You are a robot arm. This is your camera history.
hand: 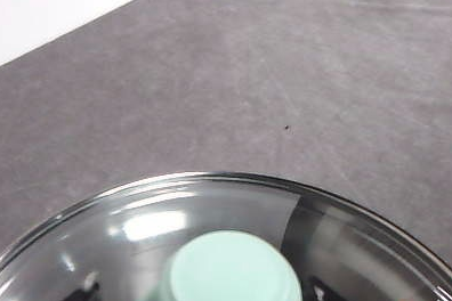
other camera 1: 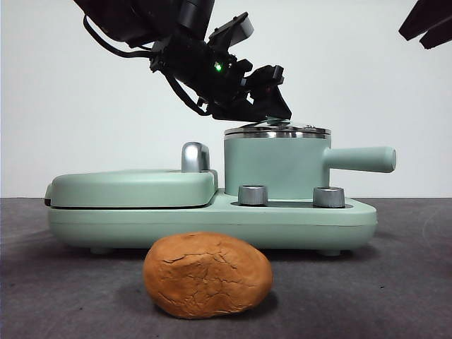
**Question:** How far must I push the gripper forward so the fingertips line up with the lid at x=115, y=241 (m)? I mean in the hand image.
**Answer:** 0.053 metres

